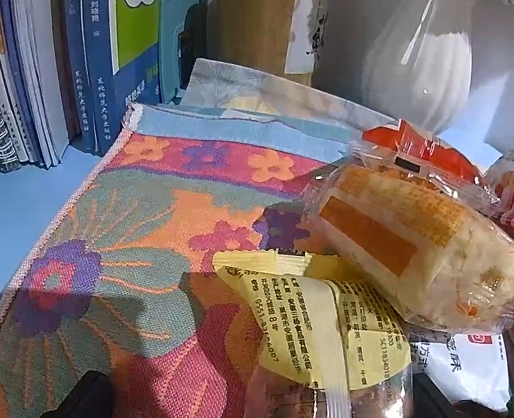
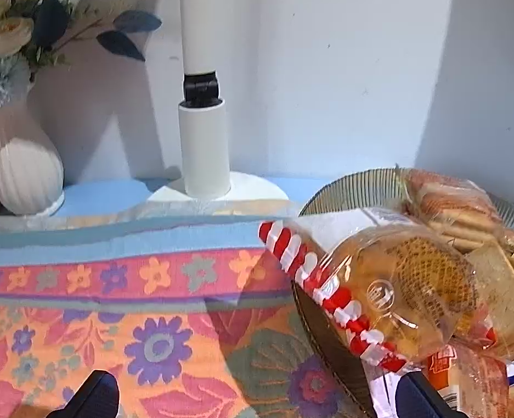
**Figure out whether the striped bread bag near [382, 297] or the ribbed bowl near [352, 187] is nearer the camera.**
The striped bread bag

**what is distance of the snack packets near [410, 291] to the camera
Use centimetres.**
Around 12.8 cm

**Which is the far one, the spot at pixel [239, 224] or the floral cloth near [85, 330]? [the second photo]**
The spot at pixel [239, 224]

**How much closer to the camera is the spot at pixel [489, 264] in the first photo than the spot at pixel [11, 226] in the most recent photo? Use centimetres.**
25.8 cm

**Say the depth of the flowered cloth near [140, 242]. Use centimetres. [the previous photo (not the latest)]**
Around 13.8 cm

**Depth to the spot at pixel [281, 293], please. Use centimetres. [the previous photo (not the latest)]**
Around 8.8 cm

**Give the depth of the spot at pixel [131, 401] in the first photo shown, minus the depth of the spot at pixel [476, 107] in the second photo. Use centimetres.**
-26.1 cm

